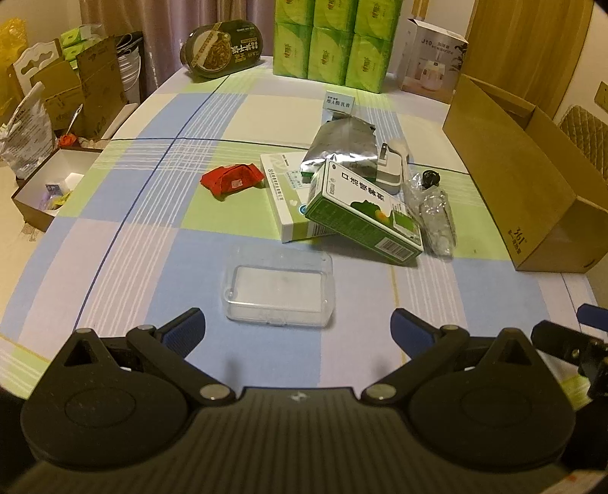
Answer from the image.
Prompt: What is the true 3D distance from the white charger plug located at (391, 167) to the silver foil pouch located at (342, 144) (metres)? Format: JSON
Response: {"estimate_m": 0.078}

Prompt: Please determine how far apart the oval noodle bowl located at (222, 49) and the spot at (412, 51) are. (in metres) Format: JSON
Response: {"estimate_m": 0.424}

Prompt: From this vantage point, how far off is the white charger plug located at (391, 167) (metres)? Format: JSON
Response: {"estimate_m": 0.335}

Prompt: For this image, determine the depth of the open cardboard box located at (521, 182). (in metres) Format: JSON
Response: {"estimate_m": 0.270}

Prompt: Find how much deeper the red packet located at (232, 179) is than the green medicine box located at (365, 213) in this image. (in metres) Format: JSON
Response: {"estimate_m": 0.074}

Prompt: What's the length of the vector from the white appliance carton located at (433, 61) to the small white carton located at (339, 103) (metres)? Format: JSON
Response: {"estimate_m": 0.397}

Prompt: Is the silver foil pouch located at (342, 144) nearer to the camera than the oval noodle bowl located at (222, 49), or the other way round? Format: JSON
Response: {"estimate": "silver foil pouch"}

